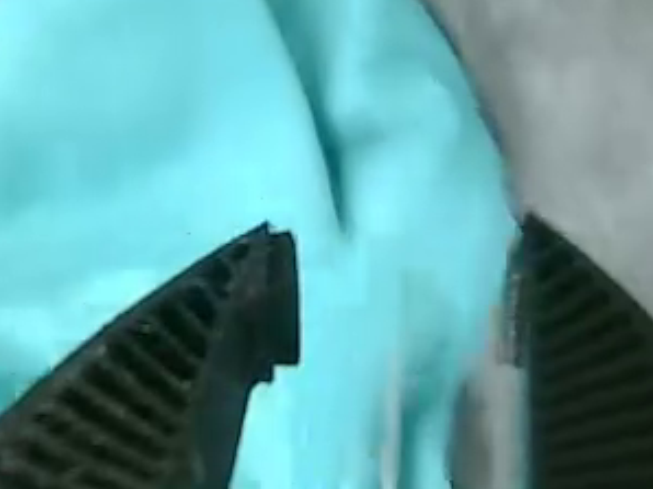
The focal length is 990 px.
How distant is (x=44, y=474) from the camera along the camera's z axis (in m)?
0.09

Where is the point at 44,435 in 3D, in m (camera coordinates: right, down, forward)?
(-0.027, 0.018, 0.098)

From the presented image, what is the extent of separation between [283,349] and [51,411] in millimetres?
39

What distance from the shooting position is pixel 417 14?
0.16 metres

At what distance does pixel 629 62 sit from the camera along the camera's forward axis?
169 millimetres

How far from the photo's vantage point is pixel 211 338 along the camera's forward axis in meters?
0.11

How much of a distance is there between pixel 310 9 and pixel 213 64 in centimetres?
1.8

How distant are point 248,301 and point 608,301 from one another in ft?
0.14

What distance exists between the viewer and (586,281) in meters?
0.12

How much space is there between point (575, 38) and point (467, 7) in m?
0.02

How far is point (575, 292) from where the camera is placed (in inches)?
4.56

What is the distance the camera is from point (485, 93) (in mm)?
173

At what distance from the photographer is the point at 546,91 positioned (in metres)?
0.17

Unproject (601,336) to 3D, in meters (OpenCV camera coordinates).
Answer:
(0.030, 0.010, 0.109)

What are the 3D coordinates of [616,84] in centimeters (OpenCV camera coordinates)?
(5.0, -2.8, 17.1)

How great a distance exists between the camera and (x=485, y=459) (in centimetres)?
20.7

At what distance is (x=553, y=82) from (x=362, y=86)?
3.4 centimetres

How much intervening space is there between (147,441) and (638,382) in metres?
0.05
